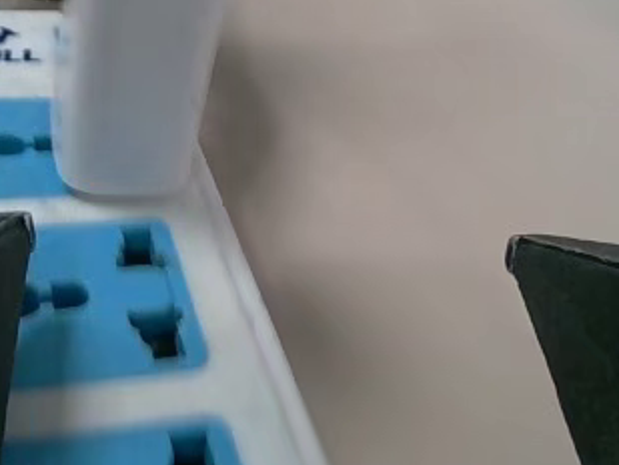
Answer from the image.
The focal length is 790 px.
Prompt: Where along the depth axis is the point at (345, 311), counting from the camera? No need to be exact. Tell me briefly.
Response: About 7 inches from the camera.

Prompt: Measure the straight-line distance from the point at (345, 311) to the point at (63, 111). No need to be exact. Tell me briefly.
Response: ~3 inches

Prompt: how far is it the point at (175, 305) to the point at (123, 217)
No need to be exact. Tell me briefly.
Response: My estimate is 1 inch.

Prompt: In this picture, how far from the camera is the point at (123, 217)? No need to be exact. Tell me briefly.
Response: 6 inches.

